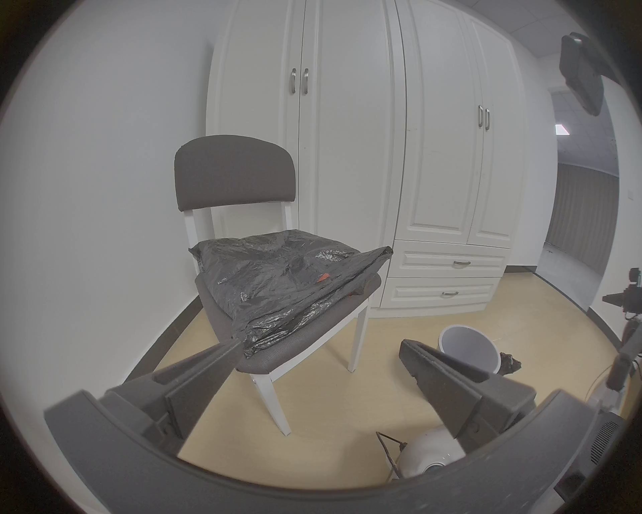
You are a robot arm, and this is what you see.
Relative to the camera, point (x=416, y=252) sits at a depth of 0.712 meters.
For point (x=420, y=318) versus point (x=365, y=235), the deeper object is point (x=420, y=318).
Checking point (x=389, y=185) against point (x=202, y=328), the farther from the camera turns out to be point (x=202, y=328).
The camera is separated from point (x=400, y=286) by 0.788 meters.
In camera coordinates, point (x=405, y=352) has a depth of 0.085 meters.
